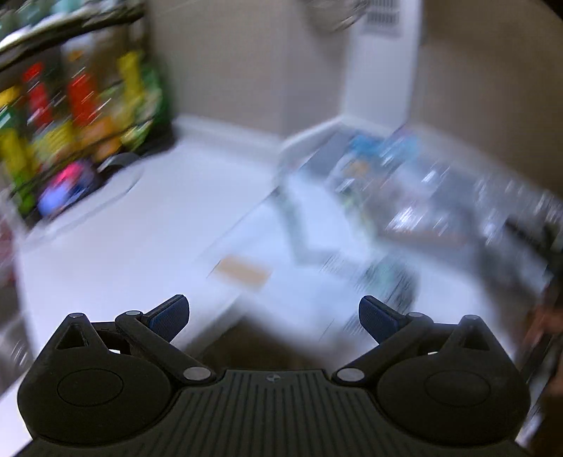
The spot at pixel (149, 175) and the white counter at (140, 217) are 16 centimetres apart.
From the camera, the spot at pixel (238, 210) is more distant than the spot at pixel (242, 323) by 14 centimetres.
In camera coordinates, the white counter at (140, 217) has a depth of 42 centimetres.
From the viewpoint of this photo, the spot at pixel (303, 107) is 48 centimetres away.
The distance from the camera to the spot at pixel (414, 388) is 5 centimetres.
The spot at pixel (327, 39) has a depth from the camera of 42 centimetres.
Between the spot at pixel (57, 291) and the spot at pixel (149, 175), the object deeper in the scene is the spot at pixel (149, 175).
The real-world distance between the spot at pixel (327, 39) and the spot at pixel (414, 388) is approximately 58 centimetres.
